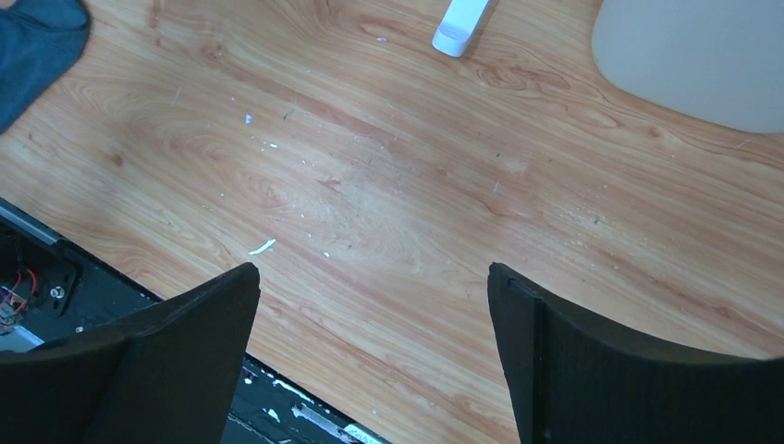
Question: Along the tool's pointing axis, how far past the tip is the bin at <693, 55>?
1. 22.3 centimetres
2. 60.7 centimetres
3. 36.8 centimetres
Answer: 1. 22.3 centimetres

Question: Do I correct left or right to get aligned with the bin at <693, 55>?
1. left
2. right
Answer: 2. right

